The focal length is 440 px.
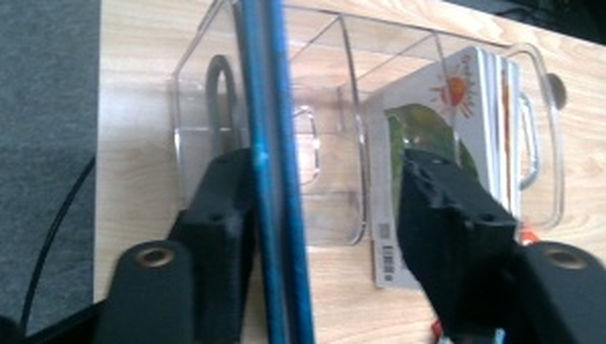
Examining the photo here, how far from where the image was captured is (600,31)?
1.537 meters

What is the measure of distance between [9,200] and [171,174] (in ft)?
2.180

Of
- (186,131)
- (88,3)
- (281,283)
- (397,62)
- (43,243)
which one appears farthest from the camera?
(88,3)

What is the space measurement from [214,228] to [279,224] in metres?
0.015

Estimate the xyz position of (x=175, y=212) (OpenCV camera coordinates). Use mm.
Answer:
(-97, 31, 332)

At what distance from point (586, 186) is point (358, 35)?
0.457m

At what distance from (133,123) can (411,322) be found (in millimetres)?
309

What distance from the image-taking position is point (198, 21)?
367 mm

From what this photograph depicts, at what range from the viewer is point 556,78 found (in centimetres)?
59.6

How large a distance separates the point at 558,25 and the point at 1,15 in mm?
1821

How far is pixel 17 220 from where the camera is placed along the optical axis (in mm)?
815

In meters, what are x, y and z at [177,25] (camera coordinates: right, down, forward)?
(-0.102, -0.119, 0.357)

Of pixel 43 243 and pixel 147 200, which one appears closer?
pixel 147 200

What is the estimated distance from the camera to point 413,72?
1.132 feet

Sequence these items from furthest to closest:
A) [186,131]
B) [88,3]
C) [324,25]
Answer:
[88,3] > [186,131] > [324,25]

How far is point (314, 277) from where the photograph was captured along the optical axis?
380mm

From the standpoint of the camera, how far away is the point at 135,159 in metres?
0.325

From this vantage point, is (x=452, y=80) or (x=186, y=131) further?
(x=186, y=131)

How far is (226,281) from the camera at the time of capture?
0.078 meters

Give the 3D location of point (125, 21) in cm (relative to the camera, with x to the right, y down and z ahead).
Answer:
(-13.8, -11.7, 33.8)

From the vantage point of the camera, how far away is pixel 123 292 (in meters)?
0.064

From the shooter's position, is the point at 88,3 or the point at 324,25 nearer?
the point at 324,25

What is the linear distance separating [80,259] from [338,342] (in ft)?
2.197
